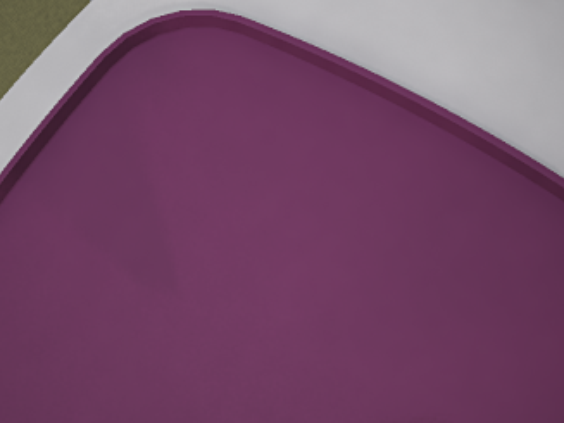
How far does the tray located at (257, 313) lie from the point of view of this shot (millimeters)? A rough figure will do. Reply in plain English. Its depth is about 149 millimeters.
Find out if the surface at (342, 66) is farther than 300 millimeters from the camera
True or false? false
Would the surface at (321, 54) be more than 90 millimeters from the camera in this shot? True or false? true
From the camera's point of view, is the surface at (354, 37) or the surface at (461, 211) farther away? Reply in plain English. The more distant is the surface at (354, 37).
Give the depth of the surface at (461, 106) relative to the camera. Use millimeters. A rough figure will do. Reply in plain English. Its depth is about 176 millimeters.
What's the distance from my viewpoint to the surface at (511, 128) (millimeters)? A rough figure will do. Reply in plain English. The surface at (511, 128) sits about 171 millimeters away.
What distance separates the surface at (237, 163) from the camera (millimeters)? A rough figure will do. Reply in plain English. That's 169 millimeters.
